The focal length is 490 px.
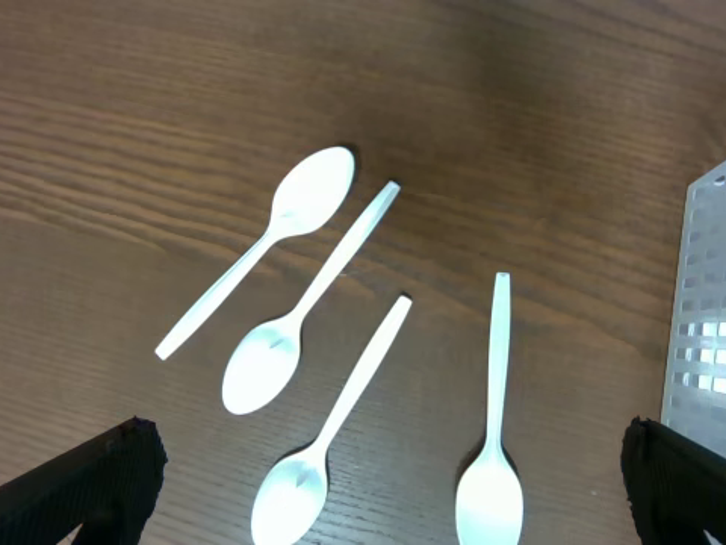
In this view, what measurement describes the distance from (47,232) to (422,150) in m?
0.243

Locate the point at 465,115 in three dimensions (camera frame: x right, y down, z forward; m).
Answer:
(0.065, -0.099, 0.307)

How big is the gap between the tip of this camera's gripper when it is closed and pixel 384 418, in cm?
20.1

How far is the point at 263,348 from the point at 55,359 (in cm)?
13.1

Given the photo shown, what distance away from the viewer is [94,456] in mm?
79

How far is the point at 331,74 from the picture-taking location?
31.7cm

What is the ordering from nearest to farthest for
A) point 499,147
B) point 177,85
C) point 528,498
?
point 528,498, point 499,147, point 177,85

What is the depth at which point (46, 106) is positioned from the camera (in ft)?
1.081

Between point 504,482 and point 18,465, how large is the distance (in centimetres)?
29.0

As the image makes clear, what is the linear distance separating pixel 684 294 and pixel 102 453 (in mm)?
298

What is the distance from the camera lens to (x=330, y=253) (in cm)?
30.3

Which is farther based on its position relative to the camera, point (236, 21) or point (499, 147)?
point (236, 21)

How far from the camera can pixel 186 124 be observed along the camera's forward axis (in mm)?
320

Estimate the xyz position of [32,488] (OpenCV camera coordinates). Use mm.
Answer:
(-45, 30, 69)

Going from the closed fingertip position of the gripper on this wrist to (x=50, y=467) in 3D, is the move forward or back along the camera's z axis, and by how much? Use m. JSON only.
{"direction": "back", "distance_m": 0.021}

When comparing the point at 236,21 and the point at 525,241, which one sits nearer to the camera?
the point at 525,241

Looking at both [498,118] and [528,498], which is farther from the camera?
[498,118]

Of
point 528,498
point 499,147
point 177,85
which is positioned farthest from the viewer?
point 177,85

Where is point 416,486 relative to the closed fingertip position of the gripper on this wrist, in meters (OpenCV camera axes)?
(0.028, 0.091, 0.188)

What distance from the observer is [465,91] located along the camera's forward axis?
30.9 cm

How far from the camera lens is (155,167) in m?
0.319

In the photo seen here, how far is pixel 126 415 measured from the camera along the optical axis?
30.2cm

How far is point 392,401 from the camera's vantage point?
0.290 m

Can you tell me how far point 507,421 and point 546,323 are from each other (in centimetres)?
6.3

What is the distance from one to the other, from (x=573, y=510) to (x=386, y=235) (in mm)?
194

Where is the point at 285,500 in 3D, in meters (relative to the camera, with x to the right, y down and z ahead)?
(-0.045, 0.132, 0.287)

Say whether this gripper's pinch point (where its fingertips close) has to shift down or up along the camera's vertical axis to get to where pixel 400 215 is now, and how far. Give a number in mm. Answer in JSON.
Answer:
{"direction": "up", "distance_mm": 69}
